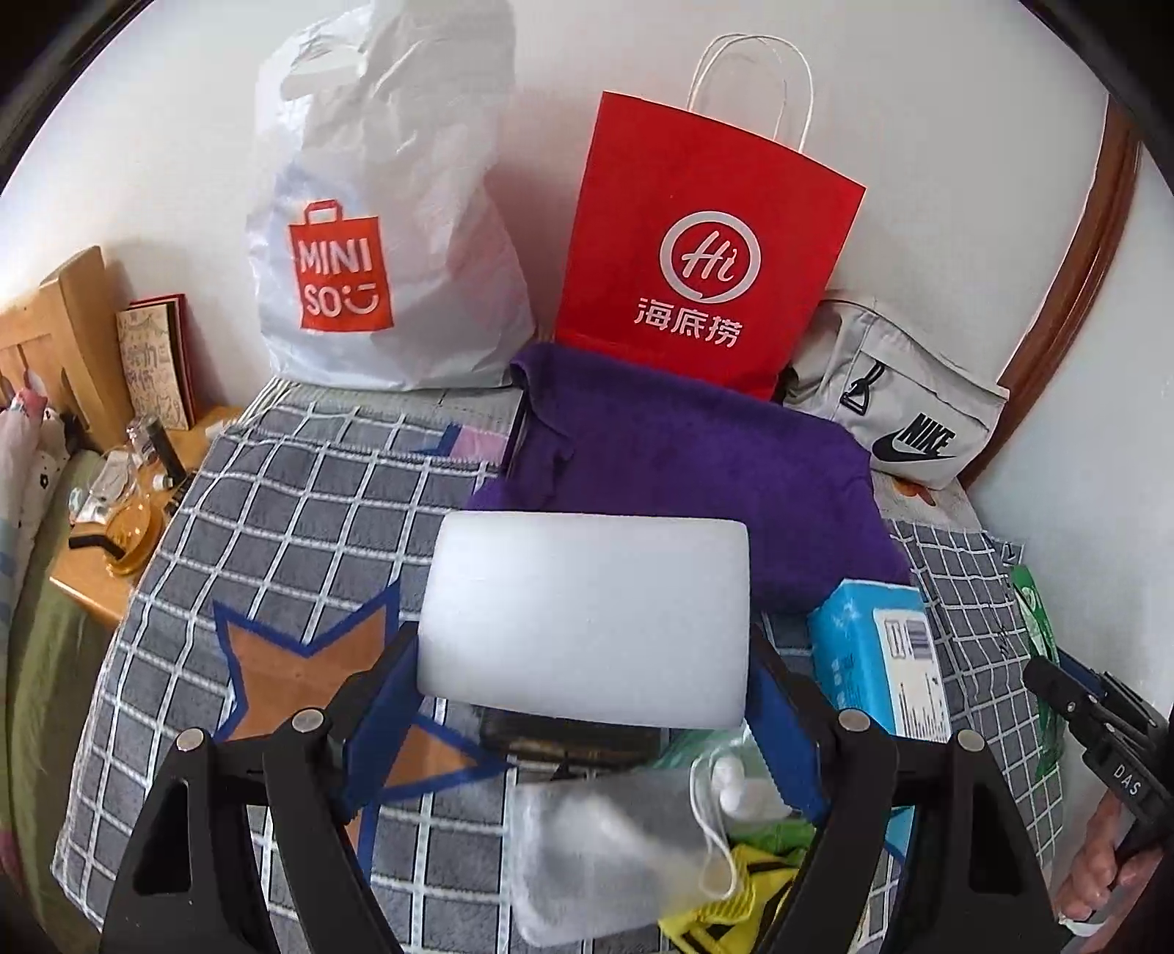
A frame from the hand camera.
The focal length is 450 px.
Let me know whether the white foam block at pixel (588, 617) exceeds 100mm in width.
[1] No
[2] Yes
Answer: 1
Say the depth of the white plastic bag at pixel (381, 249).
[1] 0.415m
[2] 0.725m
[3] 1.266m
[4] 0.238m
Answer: 4
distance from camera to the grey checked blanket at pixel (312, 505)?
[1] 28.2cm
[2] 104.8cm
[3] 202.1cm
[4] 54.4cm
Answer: 1
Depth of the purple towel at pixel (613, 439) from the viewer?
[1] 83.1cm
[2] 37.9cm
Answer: 2
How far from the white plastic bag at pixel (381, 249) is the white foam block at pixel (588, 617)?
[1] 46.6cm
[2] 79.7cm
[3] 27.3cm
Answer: 3
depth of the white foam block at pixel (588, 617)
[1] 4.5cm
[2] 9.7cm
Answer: 2
